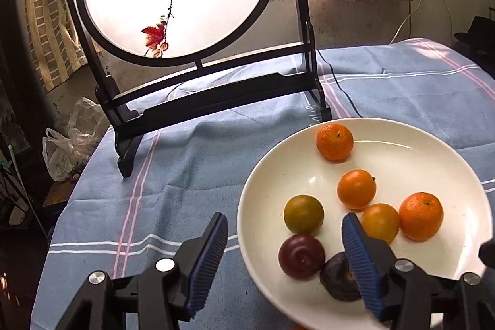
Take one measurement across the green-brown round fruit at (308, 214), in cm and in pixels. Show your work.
True size ≈ 3.6 cm
Endpoints: (283, 214), (323, 214)
Size in the image = 323 - 283 = 40 px
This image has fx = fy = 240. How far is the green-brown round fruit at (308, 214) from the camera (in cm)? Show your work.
Depth = focal length · true size / size in the image = 240 · 3.6 / 40 = 21.6 cm
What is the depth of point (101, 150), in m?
0.392
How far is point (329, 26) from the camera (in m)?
0.955
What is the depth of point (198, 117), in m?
0.383
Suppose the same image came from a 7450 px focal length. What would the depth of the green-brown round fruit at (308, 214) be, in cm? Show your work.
Depth = focal length · true size / size in the image = 7450 · 3.6 / 40 = 670.5 cm
